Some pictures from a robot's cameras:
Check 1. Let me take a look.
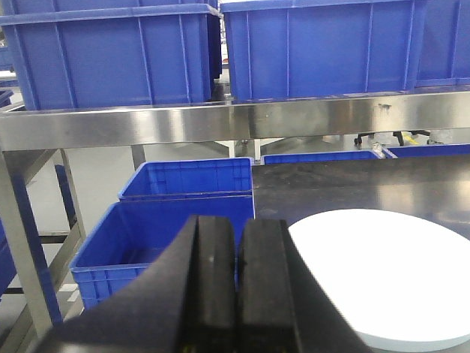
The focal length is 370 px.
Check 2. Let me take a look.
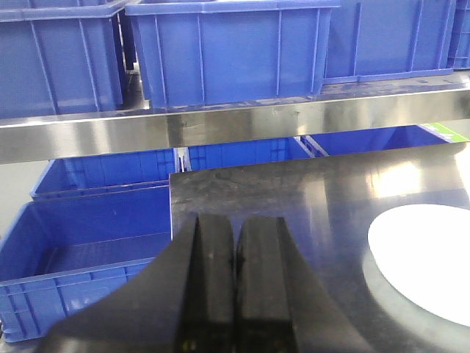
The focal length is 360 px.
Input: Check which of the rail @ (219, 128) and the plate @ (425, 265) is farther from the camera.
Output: rail
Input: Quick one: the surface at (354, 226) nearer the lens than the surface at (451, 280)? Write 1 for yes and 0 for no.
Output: 0
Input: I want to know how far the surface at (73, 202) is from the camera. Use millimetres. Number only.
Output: 1078
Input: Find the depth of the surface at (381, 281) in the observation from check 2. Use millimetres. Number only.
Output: 378
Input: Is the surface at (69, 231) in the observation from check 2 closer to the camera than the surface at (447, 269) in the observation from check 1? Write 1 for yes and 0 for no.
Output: 0
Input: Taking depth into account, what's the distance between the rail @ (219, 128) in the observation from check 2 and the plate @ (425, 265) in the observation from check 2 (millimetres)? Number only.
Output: 340
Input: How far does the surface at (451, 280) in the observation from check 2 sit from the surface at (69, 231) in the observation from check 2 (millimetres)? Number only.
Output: 1023
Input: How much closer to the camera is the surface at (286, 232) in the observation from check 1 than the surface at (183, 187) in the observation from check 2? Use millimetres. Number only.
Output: 456
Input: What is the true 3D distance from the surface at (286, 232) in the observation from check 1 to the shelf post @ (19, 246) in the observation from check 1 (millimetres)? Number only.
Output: 767
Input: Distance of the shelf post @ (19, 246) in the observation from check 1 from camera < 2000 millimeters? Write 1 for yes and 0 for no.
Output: 1
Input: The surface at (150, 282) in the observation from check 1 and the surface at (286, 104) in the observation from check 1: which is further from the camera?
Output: surface at (286, 104) in the observation from check 1
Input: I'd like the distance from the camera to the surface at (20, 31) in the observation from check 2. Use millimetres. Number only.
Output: 536
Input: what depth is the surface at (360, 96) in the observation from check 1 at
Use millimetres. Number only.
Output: 595
